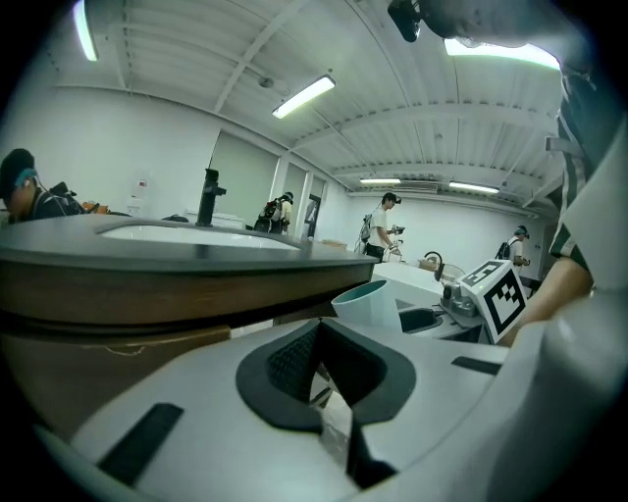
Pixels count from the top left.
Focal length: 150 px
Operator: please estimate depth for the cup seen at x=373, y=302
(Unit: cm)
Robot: Estimated at 15.6 centimetres.
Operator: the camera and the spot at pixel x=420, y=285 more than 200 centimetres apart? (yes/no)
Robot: no
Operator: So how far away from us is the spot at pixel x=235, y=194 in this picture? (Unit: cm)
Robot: 292.9 centimetres from the camera.
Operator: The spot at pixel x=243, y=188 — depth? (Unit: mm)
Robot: 3049 millimetres.
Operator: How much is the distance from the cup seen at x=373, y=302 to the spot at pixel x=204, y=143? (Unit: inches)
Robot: ~143.6 inches
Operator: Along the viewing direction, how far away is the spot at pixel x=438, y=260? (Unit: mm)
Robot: I'd say 3640 millimetres.
